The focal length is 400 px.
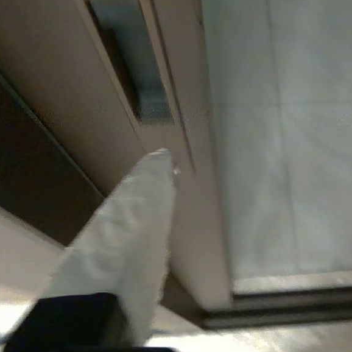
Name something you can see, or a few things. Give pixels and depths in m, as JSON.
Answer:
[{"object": "floor track", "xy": [322, 303], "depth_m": 1.133}]

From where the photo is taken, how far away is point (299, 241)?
4.105ft

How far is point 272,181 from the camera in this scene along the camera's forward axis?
4.384 feet

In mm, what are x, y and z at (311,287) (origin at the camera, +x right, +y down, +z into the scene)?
(419, 345, 1172)

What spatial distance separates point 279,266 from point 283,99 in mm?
614

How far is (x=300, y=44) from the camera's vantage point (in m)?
1.510

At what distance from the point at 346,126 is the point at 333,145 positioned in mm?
97

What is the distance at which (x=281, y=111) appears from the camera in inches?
55.97

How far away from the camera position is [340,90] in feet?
4.667

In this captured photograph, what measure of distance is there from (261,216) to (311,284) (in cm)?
27.2

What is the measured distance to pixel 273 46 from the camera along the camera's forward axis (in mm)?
1521

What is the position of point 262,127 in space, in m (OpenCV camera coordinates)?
(0.312, -0.176, 1.410)

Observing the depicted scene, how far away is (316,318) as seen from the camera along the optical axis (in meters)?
1.115

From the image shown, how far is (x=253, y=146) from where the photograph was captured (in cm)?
139.0

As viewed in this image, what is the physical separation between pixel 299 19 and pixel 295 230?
0.872m
